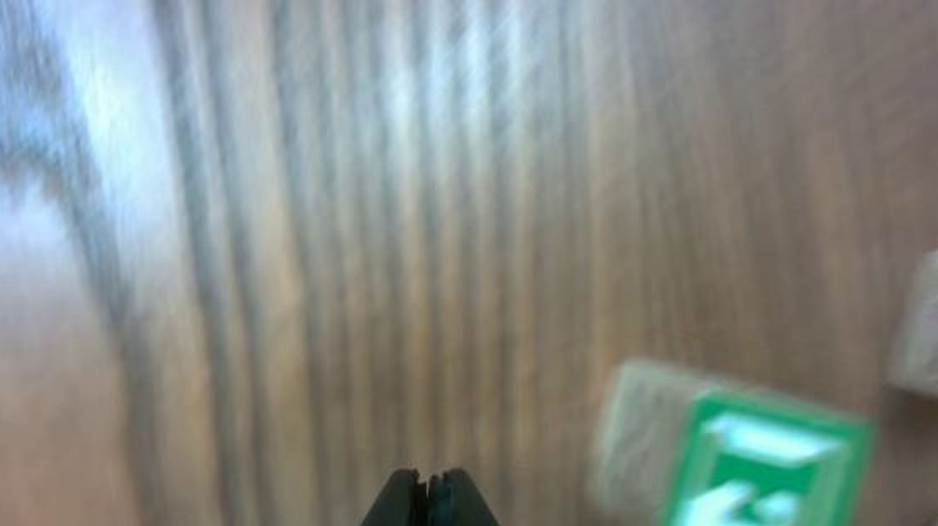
To make the centring error on the green-faced cube near (767, 479) worse, should the camera be rotated left or right? Return JSON. Answer: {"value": "left"}
After exchanging the two side halves of this picture, would the right half contain the pale whitish block near (933, 371)? Return JSON. Answer: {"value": "no"}
Would a hand coming straight in from the right edge of the frame pass the green-faced cube near (767, 479)'s horizontal position before reaching the pale whitish block near (933, 371)'s? Return JSON. Answer: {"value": "no"}
